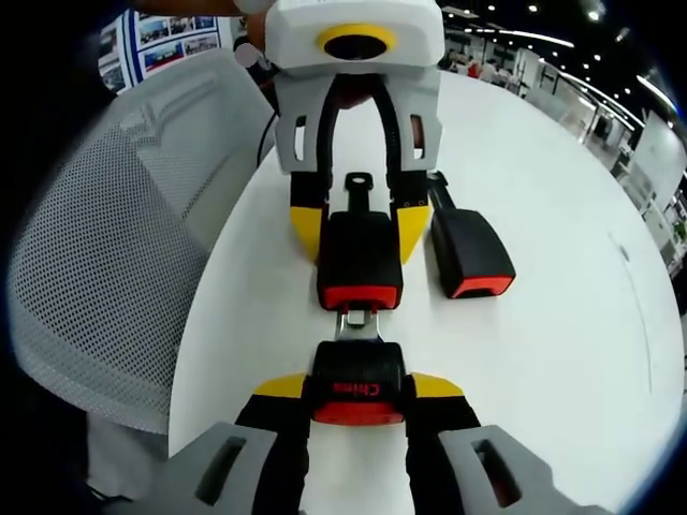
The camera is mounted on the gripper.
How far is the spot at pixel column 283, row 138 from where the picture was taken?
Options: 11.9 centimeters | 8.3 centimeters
11.9 centimeters
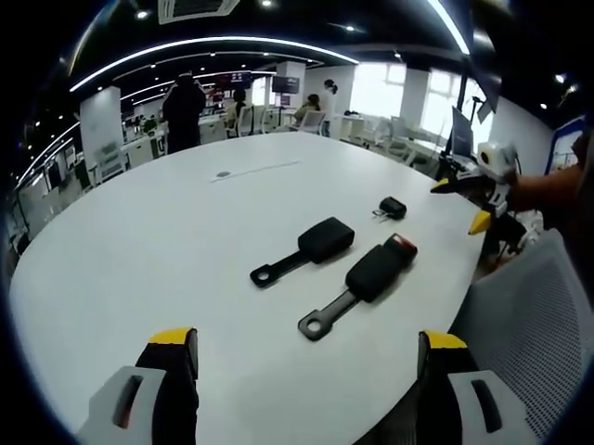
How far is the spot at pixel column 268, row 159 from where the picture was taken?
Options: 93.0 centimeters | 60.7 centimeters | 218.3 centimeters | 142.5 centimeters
60.7 centimeters
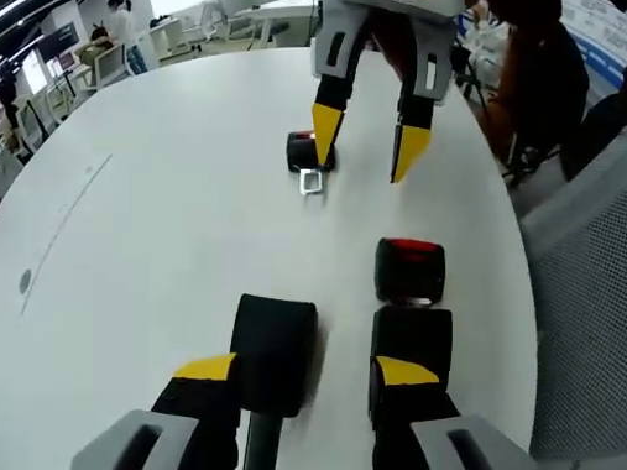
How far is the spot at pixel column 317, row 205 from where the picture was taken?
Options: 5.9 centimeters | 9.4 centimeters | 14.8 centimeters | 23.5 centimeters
23.5 centimeters
